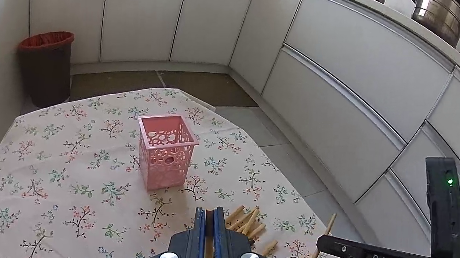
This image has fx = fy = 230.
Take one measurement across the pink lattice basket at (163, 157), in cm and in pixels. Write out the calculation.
True size ~ 11.9 cm
Edges: (168, 115), (169, 187)
Size in the image = sqrt((169 - 168)**2 + (187 - 115)**2) = 72 px
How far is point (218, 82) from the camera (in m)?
1.35
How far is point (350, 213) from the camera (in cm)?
79.0
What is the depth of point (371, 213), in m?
0.68
